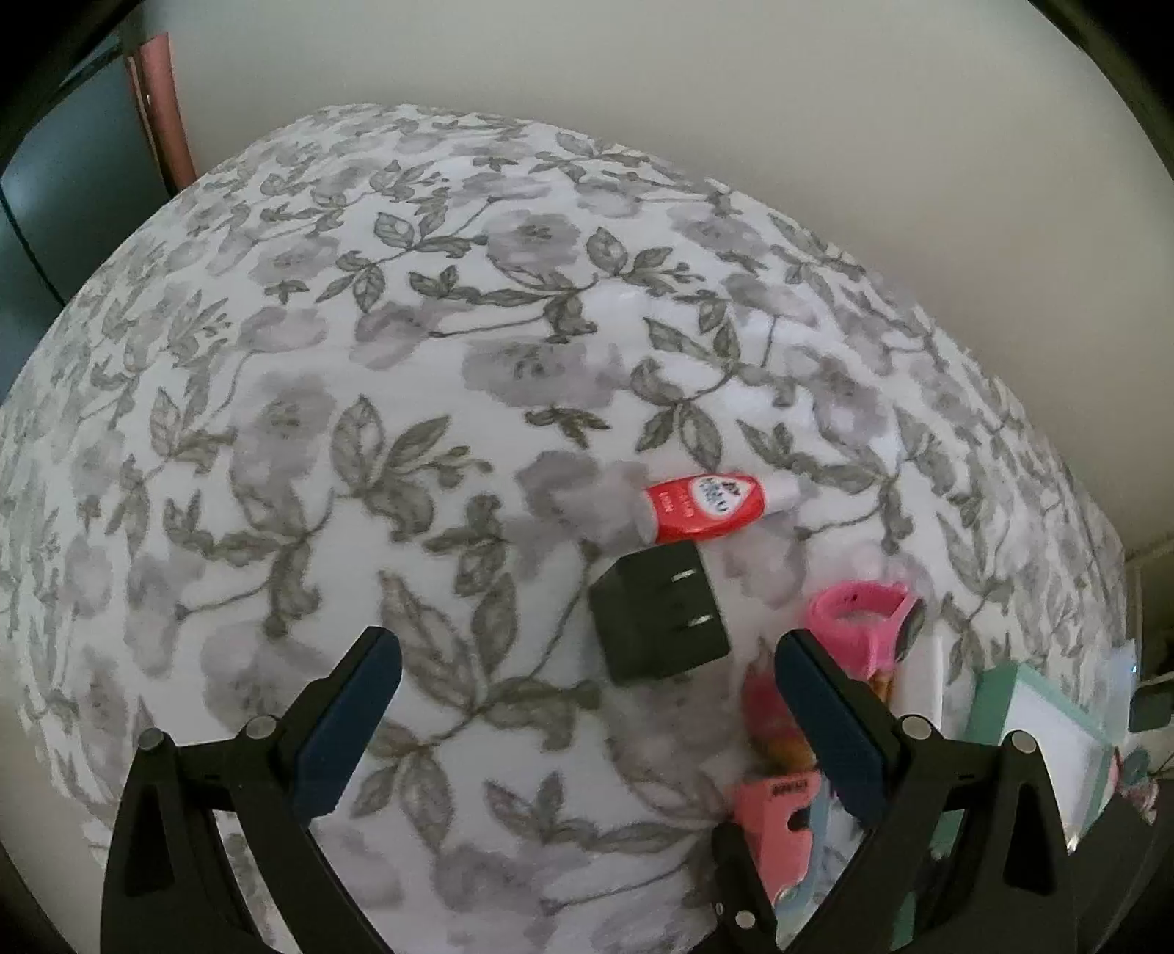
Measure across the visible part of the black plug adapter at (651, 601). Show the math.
Physical span ≈ 3.8 cm
Endpoints: (636, 552), (674, 674)
Apparent span = √((674 - 636)² + (674 - 552)²) = 128 px
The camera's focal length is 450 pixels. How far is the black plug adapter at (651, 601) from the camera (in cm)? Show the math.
Depth = focal length × physical span / apparent span = 450 × 3.8 / 128 = 13.4 cm
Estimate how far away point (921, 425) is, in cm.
21.9
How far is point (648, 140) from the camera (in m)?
0.33
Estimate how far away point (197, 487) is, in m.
0.17
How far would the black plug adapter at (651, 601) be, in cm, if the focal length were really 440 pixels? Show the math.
Depth = focal length × physical span / apparent span = 440 × 3.8 / 128 = 13.1 cm
